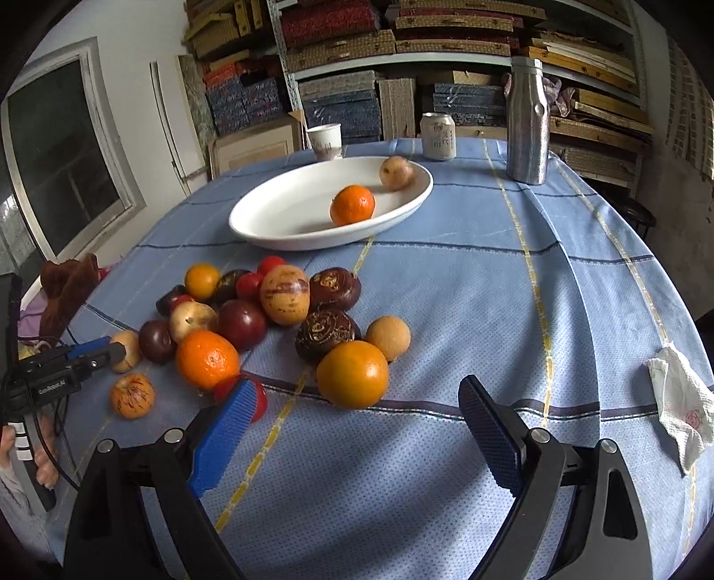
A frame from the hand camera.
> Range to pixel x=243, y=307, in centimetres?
18.0
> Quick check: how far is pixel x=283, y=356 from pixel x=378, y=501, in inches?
4.6
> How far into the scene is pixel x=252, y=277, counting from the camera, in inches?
8.1
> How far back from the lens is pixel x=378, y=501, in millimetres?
108
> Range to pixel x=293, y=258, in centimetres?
27.3
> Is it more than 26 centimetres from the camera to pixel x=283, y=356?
no
